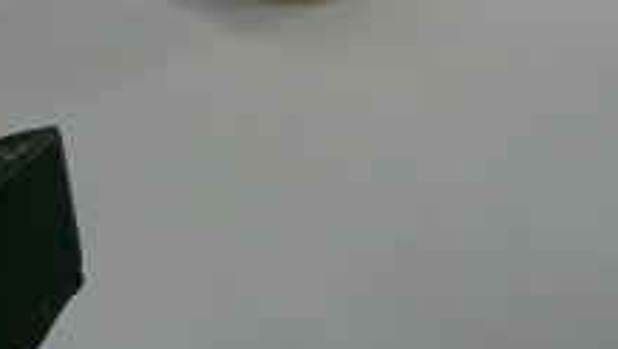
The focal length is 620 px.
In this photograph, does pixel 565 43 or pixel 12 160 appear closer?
pixel 12 160

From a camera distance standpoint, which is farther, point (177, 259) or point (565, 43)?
point (565, 43)

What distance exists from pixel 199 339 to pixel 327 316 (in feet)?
0.11

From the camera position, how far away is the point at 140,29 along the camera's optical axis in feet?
0.96

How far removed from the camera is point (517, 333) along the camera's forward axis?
0.16m

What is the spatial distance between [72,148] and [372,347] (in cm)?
13.2

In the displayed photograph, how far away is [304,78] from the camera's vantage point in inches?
10.13

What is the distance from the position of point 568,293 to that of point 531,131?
7.6cm

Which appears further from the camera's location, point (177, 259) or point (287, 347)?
point (177, 259)

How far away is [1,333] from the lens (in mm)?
74

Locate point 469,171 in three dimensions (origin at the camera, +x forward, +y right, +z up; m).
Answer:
(0.207, 0.055, 0.001)

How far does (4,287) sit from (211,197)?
12.7 centimetres

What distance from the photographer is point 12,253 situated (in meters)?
0.08

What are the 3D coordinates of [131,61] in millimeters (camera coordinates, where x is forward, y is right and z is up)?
(271, -77, 50)

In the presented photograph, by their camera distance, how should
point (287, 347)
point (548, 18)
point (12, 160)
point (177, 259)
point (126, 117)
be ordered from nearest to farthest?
point (12, 160) → point (287, 347) → point (177, 259) → point (126, 117) → point (548, 18)

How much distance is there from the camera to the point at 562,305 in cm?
16.3

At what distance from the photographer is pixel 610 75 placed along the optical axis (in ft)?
0.83

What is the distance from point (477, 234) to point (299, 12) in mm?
165

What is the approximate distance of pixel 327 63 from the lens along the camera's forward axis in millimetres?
265

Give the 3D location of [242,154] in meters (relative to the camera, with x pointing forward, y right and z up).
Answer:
(0.218, -0.023, 0.007)

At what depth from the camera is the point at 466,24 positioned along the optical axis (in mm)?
293

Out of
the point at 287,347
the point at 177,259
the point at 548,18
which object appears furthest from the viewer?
the point at 548,18

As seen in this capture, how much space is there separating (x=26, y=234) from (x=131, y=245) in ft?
0.36
